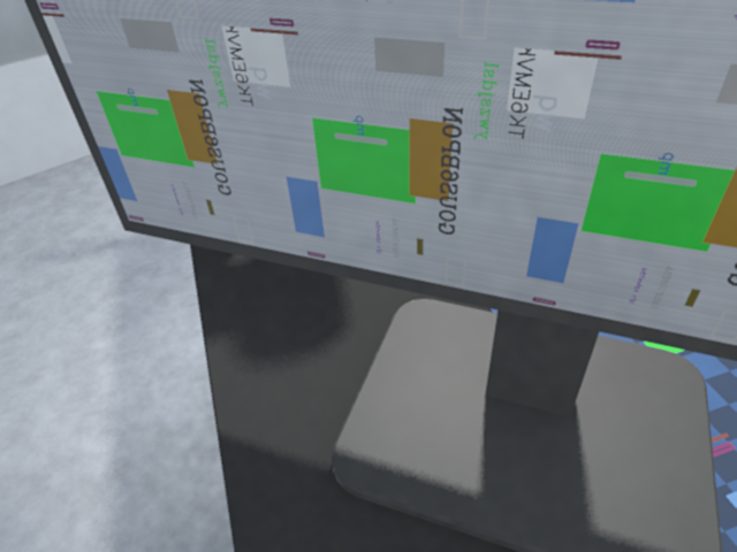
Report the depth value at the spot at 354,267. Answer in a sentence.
The distance between the lens and the spot at 354,267 is 319 mm.

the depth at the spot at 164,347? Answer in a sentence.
Looking through the camera, the spot at 164,347 is about 1547 mm away.

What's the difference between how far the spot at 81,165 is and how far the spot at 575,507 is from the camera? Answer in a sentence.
Along the optical axis, the spot at 81,165 lies beyond the spot at 575,507 by 2045 mm.

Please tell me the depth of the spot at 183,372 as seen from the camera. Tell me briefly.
The spot at 183,372 sits 1479 mm from the camera.

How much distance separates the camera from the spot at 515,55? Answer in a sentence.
From where the picture was taken, the spot at 515,55 is about 211 mm away.

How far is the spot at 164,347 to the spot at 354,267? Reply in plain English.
Straight-line distance, the spot at 164,347 to the spot at 354,267: 1368 mm.

